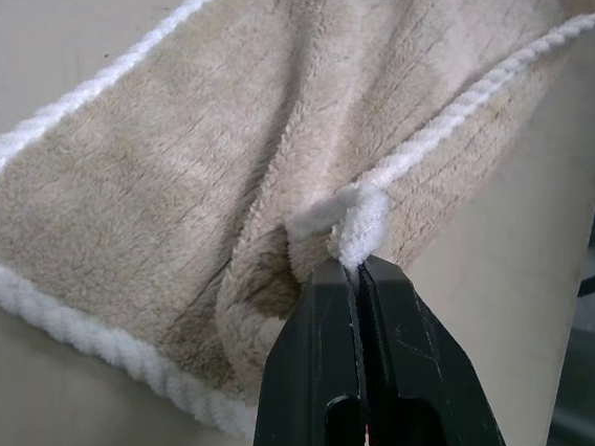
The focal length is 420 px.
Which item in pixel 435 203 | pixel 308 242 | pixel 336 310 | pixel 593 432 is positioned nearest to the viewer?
pixel 336 310

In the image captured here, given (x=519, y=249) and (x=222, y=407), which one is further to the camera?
(x=519, y=249)

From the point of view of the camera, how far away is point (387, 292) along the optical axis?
74mm

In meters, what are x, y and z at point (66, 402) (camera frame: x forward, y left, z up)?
(0.125, 0.070, -0.055)

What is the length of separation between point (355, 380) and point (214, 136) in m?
0.12

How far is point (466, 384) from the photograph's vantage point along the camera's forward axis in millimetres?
59

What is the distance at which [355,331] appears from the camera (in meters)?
0.07

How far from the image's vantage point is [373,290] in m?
0.08

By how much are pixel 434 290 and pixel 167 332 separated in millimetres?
96

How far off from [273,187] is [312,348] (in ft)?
0.24

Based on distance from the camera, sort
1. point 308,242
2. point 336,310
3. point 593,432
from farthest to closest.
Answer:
point 593,432
point 308,242
point 336,310

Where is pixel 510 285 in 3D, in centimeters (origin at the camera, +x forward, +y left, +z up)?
(16.0, -8.6, -2.5)

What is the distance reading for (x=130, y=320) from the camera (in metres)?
0.13

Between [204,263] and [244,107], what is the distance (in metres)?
0.07

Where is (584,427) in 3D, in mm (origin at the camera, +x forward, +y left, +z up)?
(286, -211, -151)

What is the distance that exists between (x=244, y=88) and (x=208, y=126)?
0.082 feet

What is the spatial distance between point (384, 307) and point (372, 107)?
4.34 inches

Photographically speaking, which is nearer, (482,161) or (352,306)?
(352,306)

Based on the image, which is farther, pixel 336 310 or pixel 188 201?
pixel 188 201

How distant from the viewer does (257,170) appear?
5.85 inches

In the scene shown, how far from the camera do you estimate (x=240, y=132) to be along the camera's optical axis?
6.26 inches

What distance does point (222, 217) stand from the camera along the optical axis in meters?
0.14

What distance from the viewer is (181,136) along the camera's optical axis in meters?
0.16
